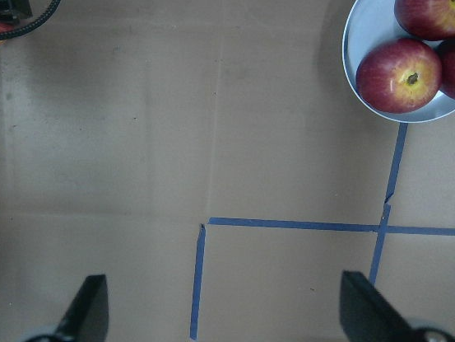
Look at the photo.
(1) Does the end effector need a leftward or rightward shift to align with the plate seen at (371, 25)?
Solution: right
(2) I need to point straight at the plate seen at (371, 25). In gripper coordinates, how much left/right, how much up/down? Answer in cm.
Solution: right by 18.5 and up by 16.4
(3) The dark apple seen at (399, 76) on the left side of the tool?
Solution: No.
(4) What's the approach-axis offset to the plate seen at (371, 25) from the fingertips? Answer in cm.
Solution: 28.8
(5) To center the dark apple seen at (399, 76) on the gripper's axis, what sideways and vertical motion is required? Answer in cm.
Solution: right by 19.2 and up by 10.3
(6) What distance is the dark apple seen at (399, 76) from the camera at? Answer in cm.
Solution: 38.2
